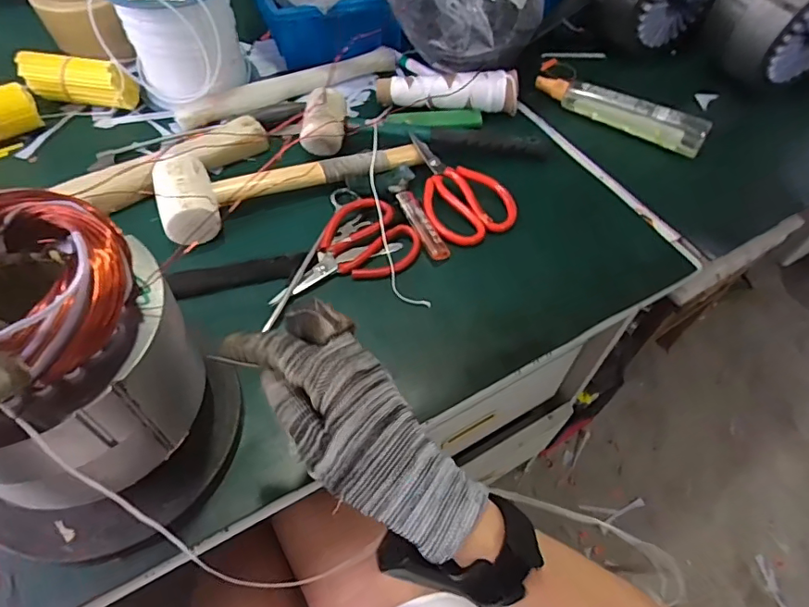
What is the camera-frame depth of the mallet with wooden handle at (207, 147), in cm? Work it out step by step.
Edge pixels: (81, 199), (267, 132)
Real size across the line of sight ~ 21.8 cm
Size in the image = sqrt((267 - 81)**2 + (199 - 132)**2) = 198 px
Focal length ~ 510 px
Depth = focal length * real size / size in the image = 510 * 21.8 / 198 = 56.2 cm
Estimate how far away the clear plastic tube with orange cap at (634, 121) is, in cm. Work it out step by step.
Edge pixels: (535, 84), (704, 141)
Real size across the line of sight ~ 22.9 cm
Size in the image = sqrt((704 - 535)**2 + (141 - 84)**2) = 178 px
Depth = focal length * real size / size in the image = 510 * 22.9 / 178 = 65.6 cm
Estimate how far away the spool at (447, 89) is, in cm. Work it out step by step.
Edge pixels: (376, 83), (518, 92)
Real size across the line of sight ~ 17.9 cm
Size in the image = sqrt((518 - 376)**2 + (92 - 83)**2) = 142 px
Depth = focal length * real size / size in the image = 510 * 17.9 / 142 = 64.3 cm
